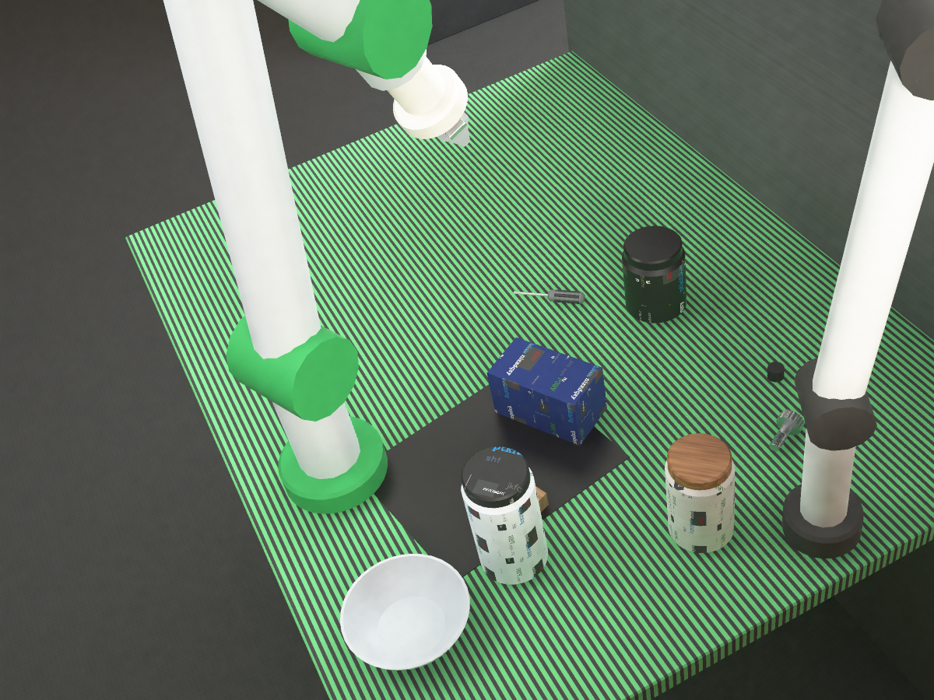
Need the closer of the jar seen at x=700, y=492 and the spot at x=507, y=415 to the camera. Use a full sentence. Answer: In this photo, of the jar seen at x=700, y=492 and the spot at x=507, y=415, the one closer to the camera is the jar seen at x=700, y=492.
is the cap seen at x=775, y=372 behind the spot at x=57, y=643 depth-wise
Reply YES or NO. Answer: NO
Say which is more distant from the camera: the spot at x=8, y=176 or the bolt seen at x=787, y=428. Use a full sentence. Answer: Comparing how far the spot at x=8, y=176 and the bolt seen at x=787, y=428 are from the camera, the farther is the spot at x=8, y=176.
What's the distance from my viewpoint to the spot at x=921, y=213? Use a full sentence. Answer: From the lens, the spot at x=921, y=213 is about 1.24 metres away.
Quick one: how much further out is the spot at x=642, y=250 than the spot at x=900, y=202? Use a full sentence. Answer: The distance from the camera to the spot at x=642, y=250 minus the distance to the spot at x=900, y=202 comes out to 0.52 metres.
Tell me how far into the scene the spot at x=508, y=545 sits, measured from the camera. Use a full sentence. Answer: The depth of the spot at x=508, y=545 is 1.12 metres.
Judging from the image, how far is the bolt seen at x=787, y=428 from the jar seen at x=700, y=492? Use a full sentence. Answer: The distance from the bolt seen at x=787, y=428 to the jar seen at x=700, y=492 is 0.20 metres.
